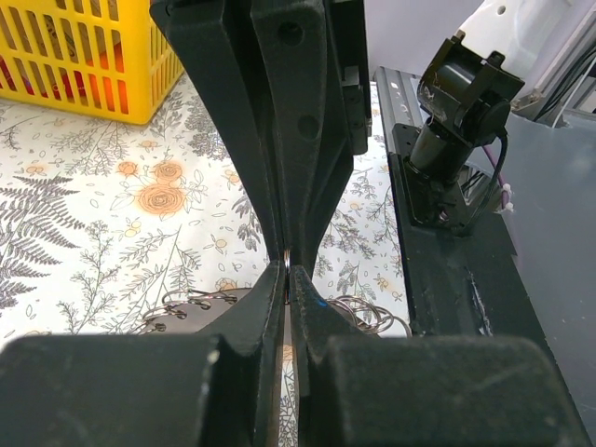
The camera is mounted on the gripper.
Depth check: which is nearer the camera, the surface at column 85, row 193 or the surface at column 571, row 67?
surface at column 85, row 193
which is nearer, the surface at column 178, row 264 or the surface at column 423, row 172
surface at column 178, row 264
What distance is the surface at column 108, row 279 from the camera at, in centimeters? Roughly is fine. Digits only.
28
Camera-to-surface at column 545, row 260 range, in centimeters? Roughly is fine. Digits only.
39
I want to know how far the surface at column 268, row 128 is from the camera. Measure in centimeters. Roughly is fine. Digits only.
14
